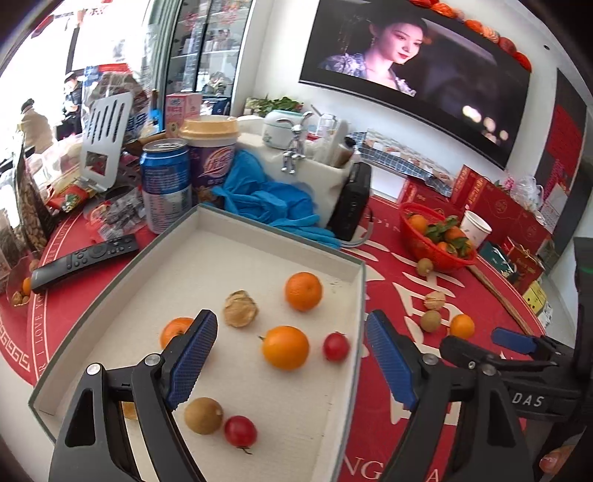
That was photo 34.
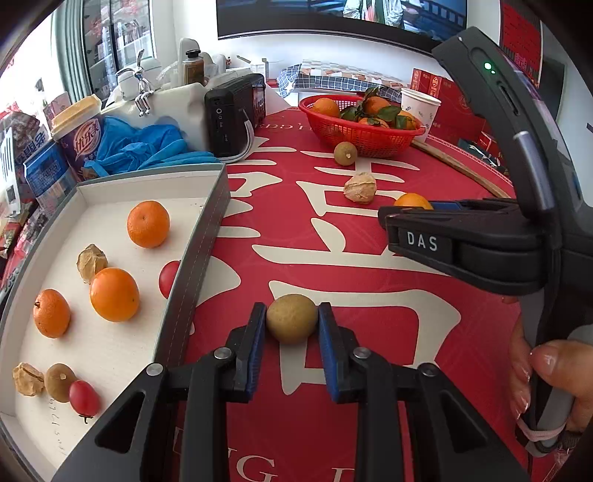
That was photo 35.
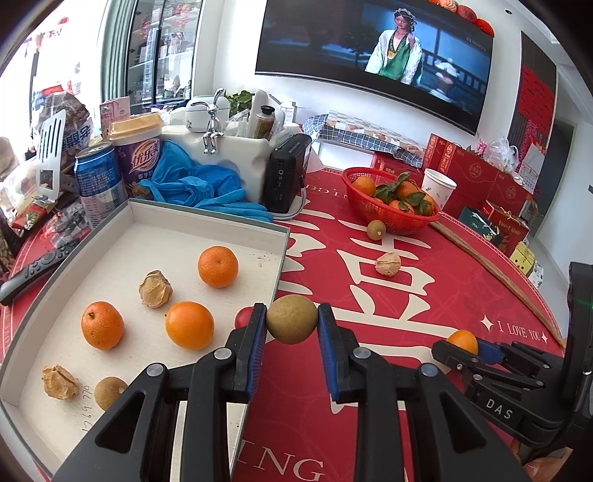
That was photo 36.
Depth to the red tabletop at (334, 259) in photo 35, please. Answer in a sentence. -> The camera's distance to the red tabletop at (334, 259) in photo 35 comes out to 0.154 m.
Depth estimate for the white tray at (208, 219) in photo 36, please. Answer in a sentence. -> Seen from the camera, the white tray at (208, 219) in photo 36 lies at a depth of 0.229 m.
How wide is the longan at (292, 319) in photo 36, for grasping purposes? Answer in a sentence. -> A grasp on the longan at (292, 319) in photo 36 requires a jaw opening of about 0.025 m.
